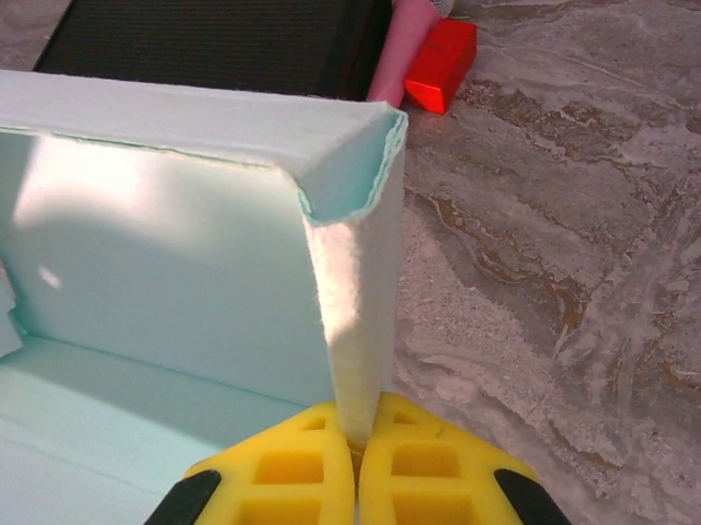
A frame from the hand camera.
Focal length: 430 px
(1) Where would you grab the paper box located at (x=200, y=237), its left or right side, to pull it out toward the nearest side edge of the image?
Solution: left
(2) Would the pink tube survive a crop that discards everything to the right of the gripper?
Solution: no
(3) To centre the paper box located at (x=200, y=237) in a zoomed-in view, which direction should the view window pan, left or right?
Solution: left
